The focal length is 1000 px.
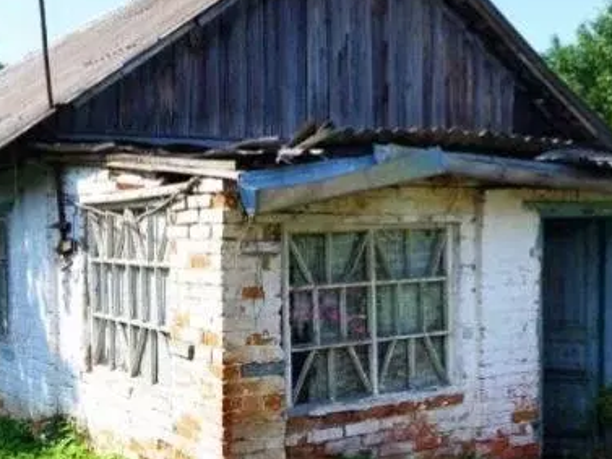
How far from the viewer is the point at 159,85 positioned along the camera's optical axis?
968 centimetres

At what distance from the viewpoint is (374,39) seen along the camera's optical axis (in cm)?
1087

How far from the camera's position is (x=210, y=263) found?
6.45 meters

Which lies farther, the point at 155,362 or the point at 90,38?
the point at 90,38

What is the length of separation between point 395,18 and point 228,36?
2028mm

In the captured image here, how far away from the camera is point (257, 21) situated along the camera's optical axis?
10.2m

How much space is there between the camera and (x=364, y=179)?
6066 mm

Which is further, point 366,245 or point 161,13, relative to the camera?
point 161,13

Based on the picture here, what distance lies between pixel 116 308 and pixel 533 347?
328 cm

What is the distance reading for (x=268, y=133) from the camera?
33.9 feet

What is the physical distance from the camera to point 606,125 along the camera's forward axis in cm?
1224

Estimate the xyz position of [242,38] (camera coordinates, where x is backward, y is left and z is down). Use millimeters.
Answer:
(-10166, 635, -1923)

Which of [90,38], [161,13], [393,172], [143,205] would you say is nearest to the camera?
[393,172]

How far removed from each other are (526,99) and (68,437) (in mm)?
6841

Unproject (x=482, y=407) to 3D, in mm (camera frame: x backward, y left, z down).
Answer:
(-7448, -1324, 1335)

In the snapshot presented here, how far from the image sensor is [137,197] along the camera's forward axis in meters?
7.27

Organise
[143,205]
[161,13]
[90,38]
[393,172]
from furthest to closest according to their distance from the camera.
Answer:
[90,38] → [161,13] → [143,205] → [393,172]

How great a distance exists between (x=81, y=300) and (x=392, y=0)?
493 cm

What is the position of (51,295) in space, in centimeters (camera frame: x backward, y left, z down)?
(-891, 226, 59)

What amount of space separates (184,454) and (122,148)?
226cm

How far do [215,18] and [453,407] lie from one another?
15.3ft

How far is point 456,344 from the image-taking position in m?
7.37

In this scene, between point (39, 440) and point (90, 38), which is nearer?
point (39, 440)
